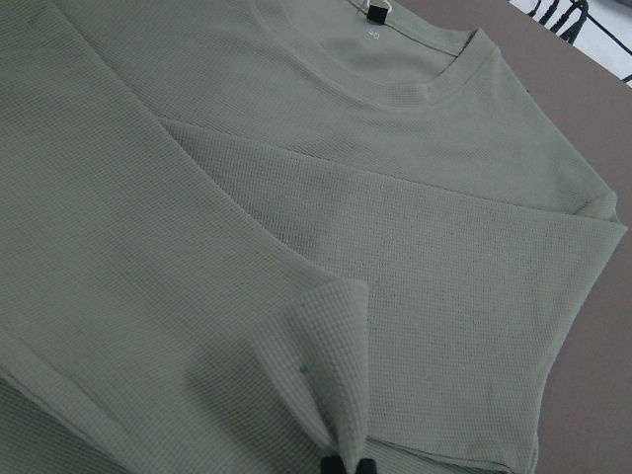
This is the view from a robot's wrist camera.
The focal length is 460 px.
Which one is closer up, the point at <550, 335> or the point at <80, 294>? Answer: The point at <80, 294>
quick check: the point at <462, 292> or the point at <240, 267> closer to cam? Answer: The point at <240, 267>
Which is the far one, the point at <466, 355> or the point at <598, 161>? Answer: The point at <598, 161>
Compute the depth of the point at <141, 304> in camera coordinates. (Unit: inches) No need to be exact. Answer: 9 in
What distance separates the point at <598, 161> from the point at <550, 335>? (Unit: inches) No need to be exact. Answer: 7 in
